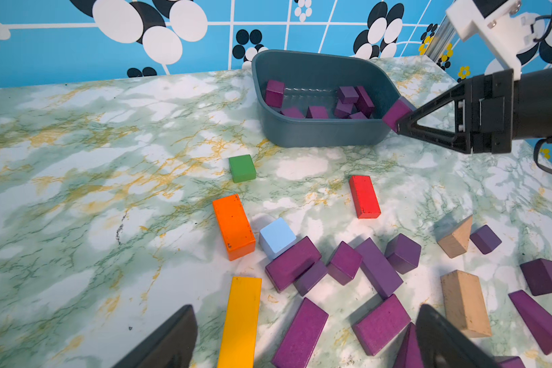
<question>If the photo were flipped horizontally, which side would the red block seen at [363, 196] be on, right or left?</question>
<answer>left</answer>
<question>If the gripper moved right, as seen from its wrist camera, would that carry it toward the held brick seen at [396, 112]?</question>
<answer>yes</answer>
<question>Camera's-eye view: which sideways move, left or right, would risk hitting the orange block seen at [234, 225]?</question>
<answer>left</answer>
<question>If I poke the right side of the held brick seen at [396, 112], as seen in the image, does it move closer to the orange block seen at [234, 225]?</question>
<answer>yes</answer>
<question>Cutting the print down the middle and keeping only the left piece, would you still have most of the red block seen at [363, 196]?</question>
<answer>no</answer>
